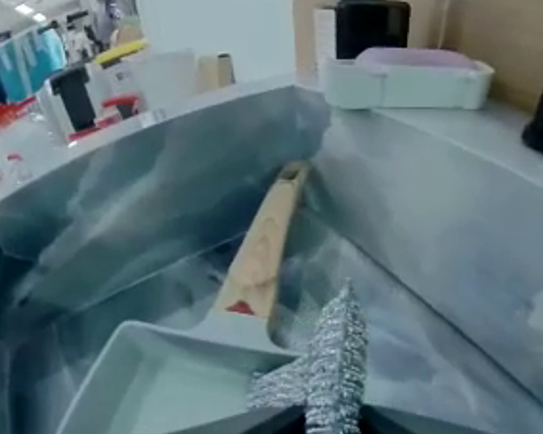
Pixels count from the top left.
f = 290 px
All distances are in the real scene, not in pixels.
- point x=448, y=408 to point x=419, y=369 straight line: 3 cm.
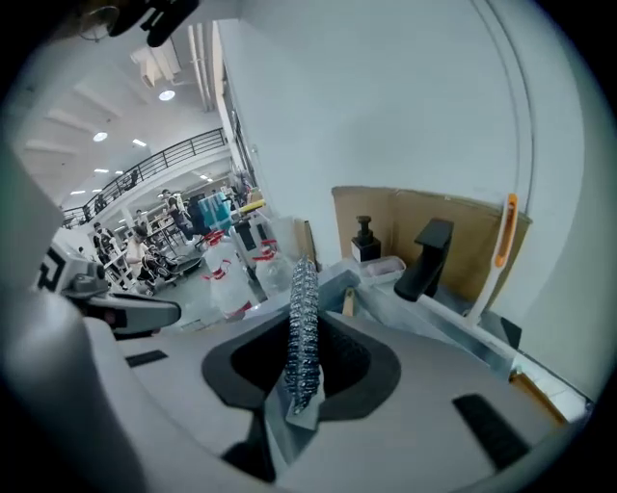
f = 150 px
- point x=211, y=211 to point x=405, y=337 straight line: 251 cm.
